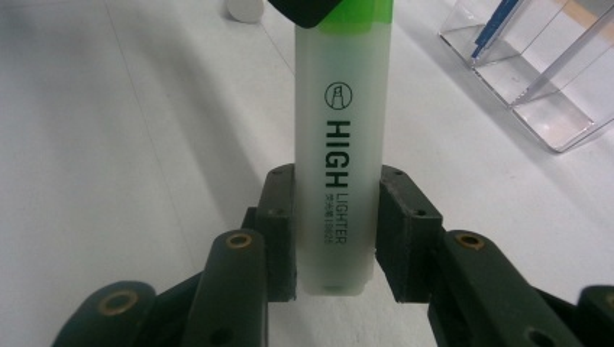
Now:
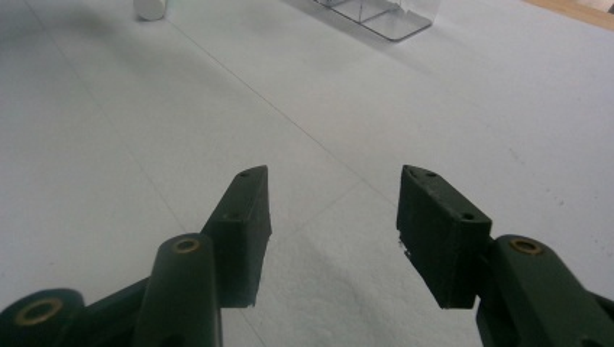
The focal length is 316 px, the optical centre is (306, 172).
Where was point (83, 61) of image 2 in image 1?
[146, 70]
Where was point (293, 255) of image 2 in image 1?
out of view
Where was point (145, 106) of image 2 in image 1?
[222, 181]
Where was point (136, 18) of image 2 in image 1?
[225, 15]
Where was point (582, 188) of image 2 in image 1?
out of view
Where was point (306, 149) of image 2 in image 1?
hidden
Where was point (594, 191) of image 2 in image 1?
out of view
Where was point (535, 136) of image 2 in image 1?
out of view
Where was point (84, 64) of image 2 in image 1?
[147, 76]
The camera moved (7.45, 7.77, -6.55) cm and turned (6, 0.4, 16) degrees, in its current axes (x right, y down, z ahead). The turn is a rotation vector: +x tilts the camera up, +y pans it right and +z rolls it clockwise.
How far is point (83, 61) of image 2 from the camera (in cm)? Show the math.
Same point in image 1: (146, 70)
Lens distortion: small
Without the rotation = (146, 70) rotated by (-6, -0.4, -16) degrees = (129, 152)
Parallax in y = 152 − 61 = 91 px
Pixels from centre = 152 − 172 = -20 px
Depth = (focal length × move down − pixels from centre × move ahead) / parallax = (316 × 7.77 − (-20) × (-6.55)) / 91 = (2455.32 − 131) / 91 = 2324.32 / 91 = 25.5 cm
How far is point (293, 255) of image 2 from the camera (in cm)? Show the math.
Same point in image 1: out of view, so can't triangulate
Estimated depth ≈ 15.1 cm
